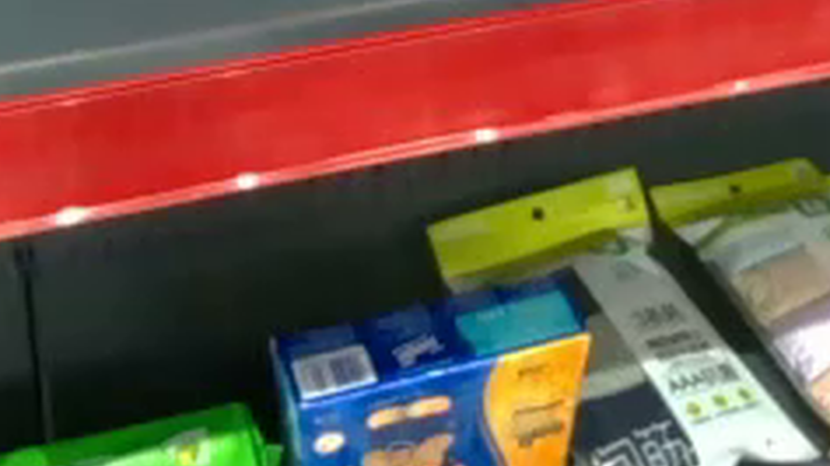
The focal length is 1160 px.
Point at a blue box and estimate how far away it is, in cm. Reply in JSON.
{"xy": [432, 390], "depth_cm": 57.9}
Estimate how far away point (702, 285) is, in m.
0.775
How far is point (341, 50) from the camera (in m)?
0.337
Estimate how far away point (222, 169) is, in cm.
34.1
